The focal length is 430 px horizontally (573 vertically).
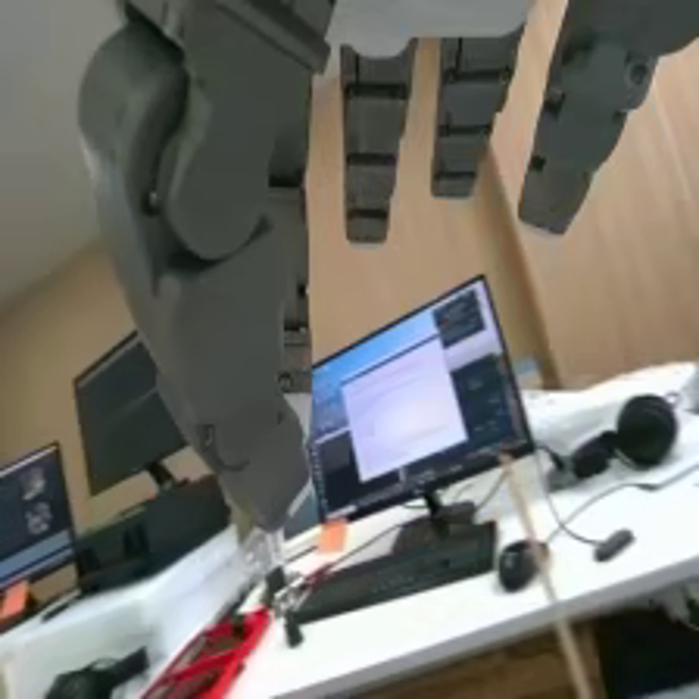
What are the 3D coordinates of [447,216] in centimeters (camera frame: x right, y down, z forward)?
(58.4, -61.8, 266.6)

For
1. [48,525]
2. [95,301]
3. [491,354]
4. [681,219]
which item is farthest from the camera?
[95,301]

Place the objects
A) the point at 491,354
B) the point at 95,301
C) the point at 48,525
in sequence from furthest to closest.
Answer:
the point at 95,301, the point at 48,525, the point at 491,354

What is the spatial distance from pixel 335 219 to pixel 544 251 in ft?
4.339

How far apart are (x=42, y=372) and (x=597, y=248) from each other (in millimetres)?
3511

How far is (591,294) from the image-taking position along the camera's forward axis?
2.204 meters

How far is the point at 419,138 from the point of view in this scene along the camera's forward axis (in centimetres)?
275.2

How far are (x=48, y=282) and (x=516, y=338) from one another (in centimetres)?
311.1

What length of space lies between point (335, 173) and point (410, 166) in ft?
1.661

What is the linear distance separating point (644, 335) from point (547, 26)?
1.346 metres

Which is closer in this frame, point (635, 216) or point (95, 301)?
point (635, 216)

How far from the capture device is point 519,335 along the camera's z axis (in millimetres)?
2541

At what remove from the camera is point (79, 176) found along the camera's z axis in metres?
2.785

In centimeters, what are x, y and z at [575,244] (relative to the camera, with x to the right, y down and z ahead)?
(116.1, -40.8, 222.8)

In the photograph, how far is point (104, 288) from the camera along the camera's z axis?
2.808 m

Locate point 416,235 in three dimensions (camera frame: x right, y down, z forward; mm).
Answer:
(396, -539, 2718)

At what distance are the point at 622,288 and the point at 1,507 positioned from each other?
2727 mm

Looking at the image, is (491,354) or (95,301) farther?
(95,301)

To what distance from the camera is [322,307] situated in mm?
2906

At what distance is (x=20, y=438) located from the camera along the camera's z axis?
293.3 centimetres

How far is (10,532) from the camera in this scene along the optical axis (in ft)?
4.631

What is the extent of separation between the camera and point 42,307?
2.924m
